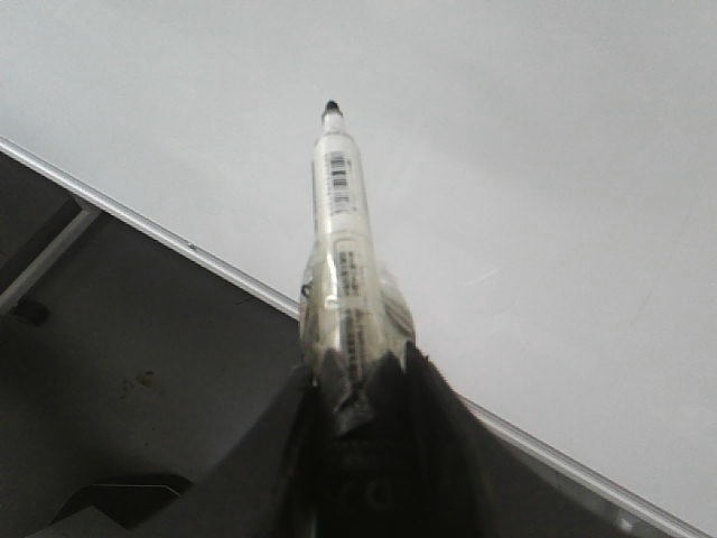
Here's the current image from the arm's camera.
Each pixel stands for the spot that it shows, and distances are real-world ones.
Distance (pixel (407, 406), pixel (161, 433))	1.153 m.
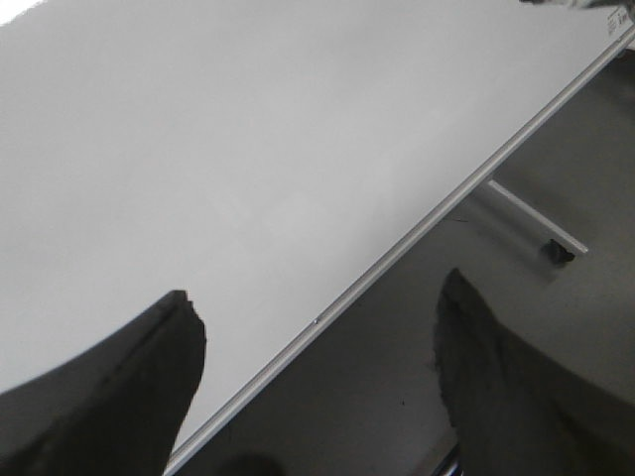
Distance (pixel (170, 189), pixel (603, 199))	1.289 m.
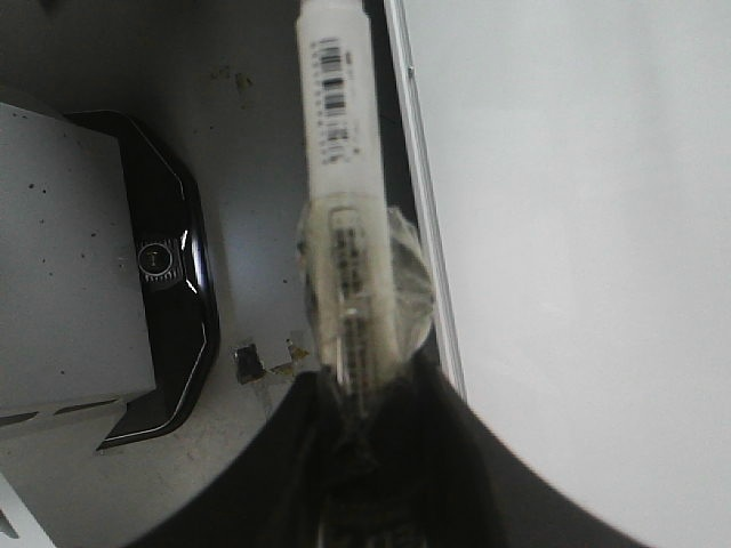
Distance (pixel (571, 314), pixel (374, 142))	0.268 m.
